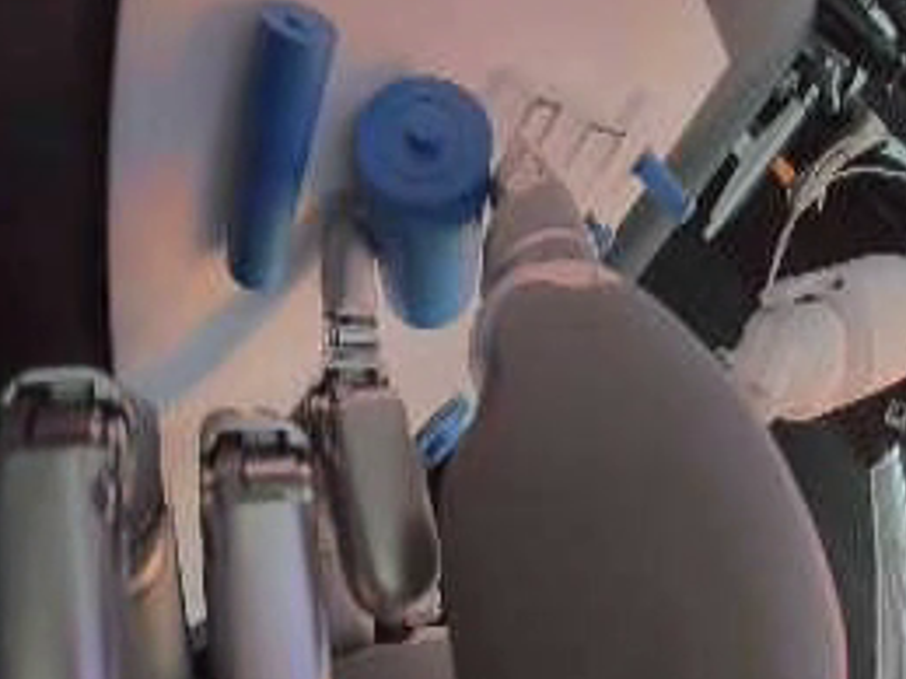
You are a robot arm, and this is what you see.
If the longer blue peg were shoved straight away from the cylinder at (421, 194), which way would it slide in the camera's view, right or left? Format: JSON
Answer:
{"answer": "left"}
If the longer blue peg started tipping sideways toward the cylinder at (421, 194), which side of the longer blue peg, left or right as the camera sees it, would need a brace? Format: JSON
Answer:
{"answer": "right"}
